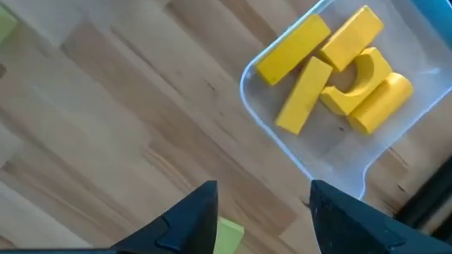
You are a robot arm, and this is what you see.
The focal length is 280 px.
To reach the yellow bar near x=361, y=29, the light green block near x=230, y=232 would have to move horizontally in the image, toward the right.
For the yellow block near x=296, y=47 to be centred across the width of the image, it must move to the left.
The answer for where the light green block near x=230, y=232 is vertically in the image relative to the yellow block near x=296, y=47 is down.
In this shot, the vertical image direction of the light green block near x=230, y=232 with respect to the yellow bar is down.
